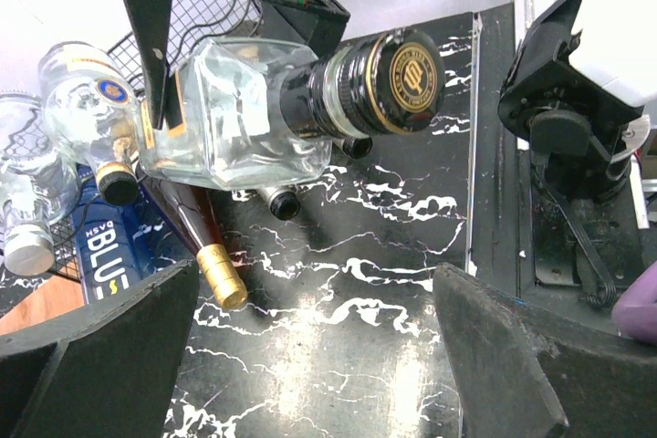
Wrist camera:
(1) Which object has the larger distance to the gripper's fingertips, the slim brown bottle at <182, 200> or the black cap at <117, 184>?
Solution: slim brown bottle
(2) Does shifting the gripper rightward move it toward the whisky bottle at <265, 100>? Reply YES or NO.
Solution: NO
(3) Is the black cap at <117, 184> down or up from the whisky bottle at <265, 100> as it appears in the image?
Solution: down
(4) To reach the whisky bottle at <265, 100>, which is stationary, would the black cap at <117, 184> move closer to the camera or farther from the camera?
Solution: closer
